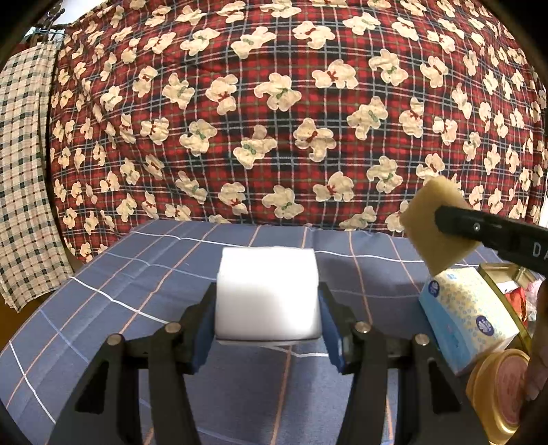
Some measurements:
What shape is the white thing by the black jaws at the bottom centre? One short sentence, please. It looks like a chunky block with cut-off corners.
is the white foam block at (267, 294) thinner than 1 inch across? No
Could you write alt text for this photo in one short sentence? Black gripper jaws reach over a covered table in front of a patterned fabric backdrop.
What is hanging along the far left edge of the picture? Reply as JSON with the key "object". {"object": "checked curtain or cloth"}
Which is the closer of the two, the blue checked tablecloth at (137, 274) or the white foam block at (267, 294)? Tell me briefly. Looks like the white foam block.
